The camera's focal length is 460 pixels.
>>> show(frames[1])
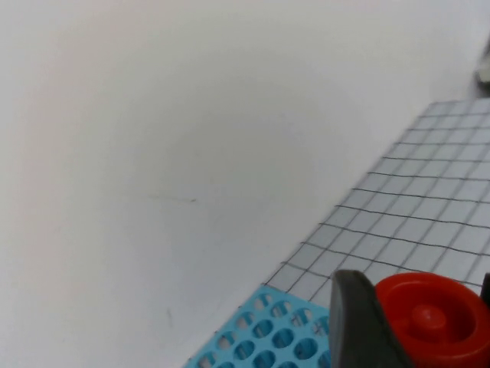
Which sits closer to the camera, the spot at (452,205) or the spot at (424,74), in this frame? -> The spot at (452,205).
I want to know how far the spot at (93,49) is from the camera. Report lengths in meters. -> 0.505 meters.
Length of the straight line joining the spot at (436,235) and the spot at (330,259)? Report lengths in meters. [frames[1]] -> 0.144 meters.
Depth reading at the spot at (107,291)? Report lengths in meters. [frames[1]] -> 0.533 meters.
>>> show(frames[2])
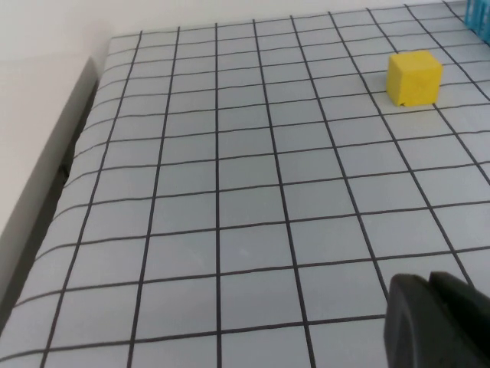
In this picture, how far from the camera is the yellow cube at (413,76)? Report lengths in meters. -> 0.407 meters.
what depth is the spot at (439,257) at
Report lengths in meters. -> 0.289 meters.
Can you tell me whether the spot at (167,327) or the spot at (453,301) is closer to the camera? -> The spot at (453,301).
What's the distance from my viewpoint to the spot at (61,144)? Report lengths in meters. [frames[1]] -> 0.491 meters.
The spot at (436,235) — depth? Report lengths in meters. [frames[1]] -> 0.621 meters.
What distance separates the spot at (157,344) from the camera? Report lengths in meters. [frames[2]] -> 0.258 meters.
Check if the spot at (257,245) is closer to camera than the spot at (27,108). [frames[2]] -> Yes.
